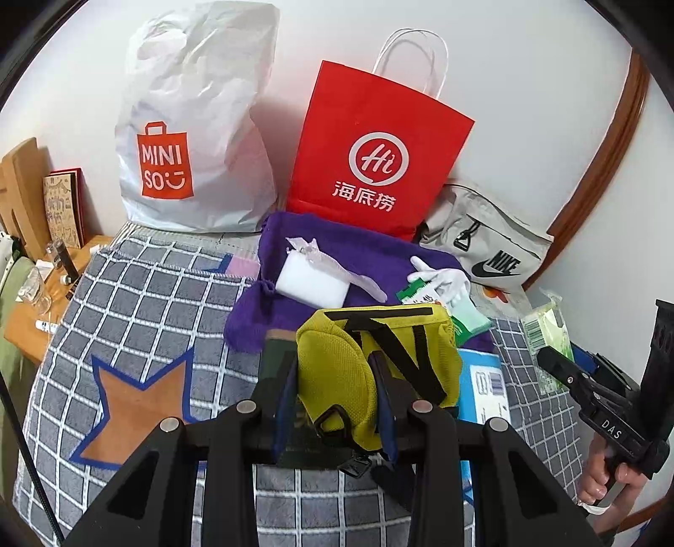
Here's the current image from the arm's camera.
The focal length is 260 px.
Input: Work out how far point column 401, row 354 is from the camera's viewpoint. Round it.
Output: 13 centimetres or so.
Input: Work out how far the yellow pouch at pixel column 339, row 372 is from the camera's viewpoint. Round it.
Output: 10 centimetres or so.
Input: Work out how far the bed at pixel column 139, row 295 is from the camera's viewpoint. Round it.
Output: 26 centimetres or so.
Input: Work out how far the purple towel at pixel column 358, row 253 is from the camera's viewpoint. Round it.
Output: 42 centimetres or so.
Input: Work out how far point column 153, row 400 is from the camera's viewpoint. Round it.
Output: 19 centimetres or so.
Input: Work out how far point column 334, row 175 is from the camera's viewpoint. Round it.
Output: 35 centimetres or so.
